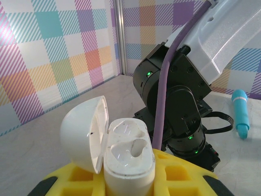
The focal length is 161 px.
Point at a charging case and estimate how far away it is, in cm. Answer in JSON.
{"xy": [128, 153], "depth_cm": 6.8}
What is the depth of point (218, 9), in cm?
15.5
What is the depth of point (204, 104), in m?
0.212
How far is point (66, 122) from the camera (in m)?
0.062
